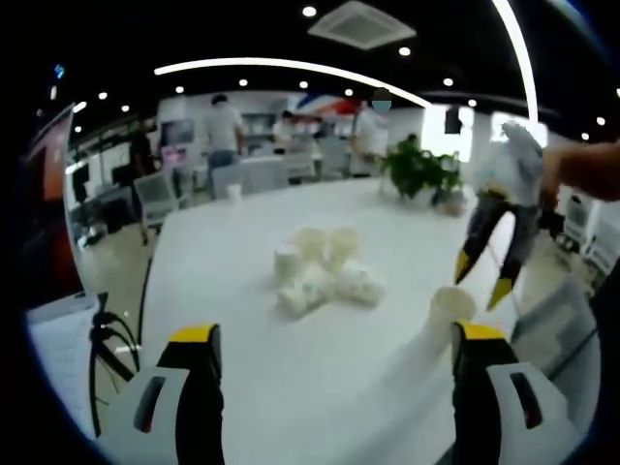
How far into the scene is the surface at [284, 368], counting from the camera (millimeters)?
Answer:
252 millimeters
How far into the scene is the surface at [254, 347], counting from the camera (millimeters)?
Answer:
280 millimeters
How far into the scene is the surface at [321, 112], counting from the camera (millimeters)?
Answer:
4894 millimeters
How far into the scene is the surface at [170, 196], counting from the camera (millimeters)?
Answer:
1537 millimeters
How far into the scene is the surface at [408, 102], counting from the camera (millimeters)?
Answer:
4847 millimeters
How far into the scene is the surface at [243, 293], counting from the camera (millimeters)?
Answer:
393 millimeters
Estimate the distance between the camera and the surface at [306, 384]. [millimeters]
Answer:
233 millimeters
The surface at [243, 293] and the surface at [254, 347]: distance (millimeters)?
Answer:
141 millimeters
